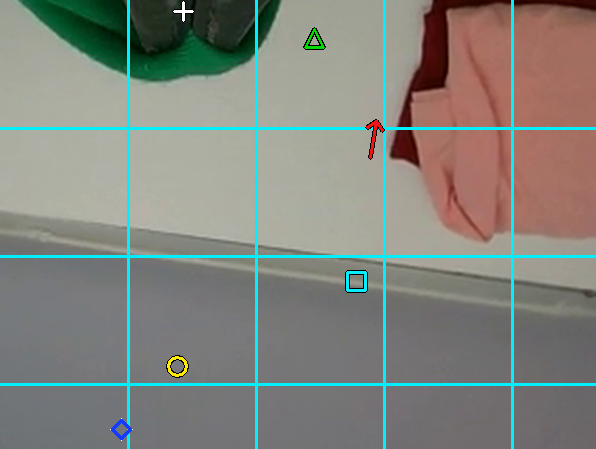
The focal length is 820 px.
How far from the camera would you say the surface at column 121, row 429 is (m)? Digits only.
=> 0.712
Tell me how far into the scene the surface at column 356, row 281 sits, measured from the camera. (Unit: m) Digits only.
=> 0.870
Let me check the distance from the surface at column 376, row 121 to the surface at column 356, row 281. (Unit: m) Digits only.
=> 0.196
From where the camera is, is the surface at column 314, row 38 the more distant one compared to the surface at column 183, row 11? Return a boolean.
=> True
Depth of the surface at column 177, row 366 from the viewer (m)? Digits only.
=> 0.772
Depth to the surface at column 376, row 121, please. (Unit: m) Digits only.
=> 0.744
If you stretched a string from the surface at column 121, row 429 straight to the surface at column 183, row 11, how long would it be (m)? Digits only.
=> 0.651
